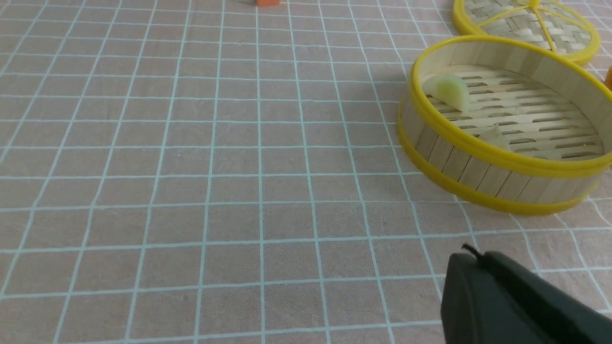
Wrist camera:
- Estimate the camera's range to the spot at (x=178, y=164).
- Approximately 16.8 in.
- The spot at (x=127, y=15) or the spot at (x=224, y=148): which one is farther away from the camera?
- The spot at (x=127, y=15) is farther.
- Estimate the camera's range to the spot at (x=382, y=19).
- Approximately 26.0 in.
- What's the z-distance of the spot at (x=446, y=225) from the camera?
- 15.9 in from the camera.
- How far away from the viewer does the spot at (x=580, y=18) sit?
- I'd estimate 26.2 in.
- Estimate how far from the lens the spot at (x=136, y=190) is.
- Estimated at 15.7 in.
